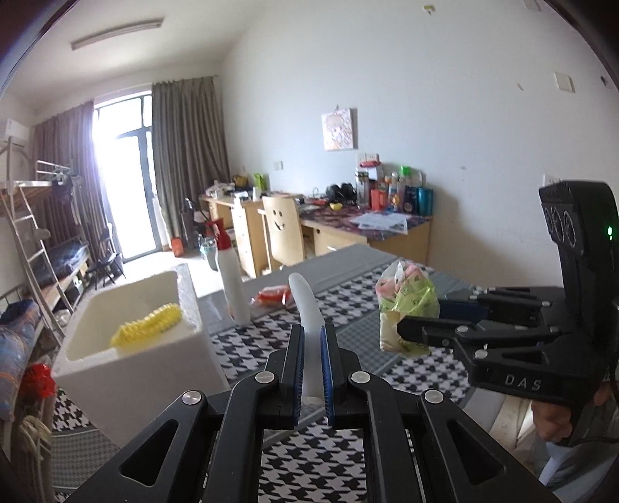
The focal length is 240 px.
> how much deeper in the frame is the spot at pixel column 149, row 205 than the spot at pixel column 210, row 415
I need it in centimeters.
286.0 centimeters behind.
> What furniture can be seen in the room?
A bunk bed, desks, chairs and a table
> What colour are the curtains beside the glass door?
The curtains are grey.
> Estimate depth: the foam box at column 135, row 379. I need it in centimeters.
14.0 centimeters.
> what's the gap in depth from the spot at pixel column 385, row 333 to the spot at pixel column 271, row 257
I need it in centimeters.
147.8 centimeters more distance.
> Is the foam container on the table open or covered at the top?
Open at the top
